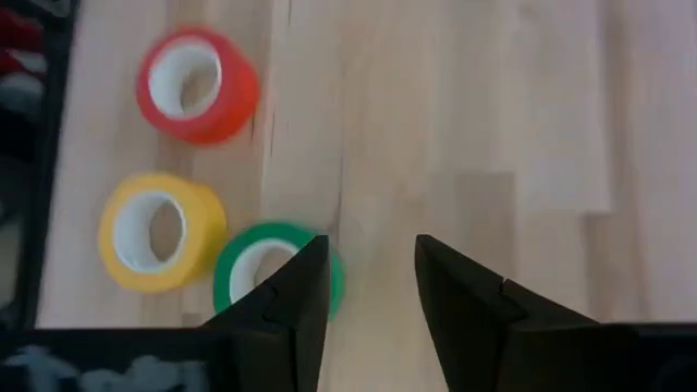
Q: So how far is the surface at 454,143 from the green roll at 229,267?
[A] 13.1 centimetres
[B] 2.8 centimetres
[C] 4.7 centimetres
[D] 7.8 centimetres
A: [A] 13.1 centimetres
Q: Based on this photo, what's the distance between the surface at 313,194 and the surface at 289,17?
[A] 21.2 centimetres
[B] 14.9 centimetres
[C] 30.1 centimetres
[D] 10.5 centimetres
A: [D] 10.5 centimetres
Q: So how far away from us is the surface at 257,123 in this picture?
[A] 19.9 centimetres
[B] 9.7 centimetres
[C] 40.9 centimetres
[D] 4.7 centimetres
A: [A] 19.9 centimetres
